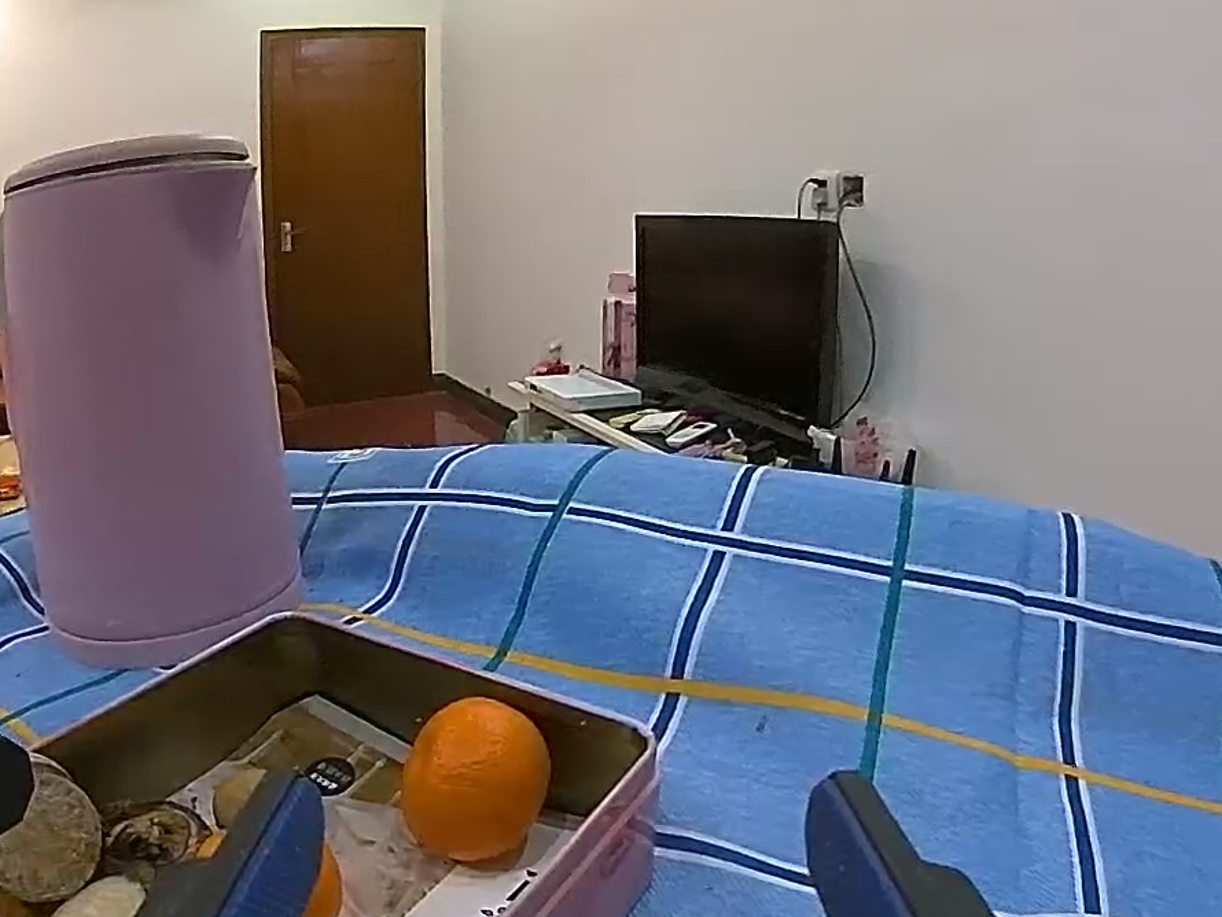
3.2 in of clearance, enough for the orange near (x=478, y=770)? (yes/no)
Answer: yes
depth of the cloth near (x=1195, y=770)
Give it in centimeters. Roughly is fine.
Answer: Around 25 cm.
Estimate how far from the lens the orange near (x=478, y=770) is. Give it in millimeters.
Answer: 221 mm from the camera.
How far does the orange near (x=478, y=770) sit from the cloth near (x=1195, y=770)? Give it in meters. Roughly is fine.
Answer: roughly 0.27 m
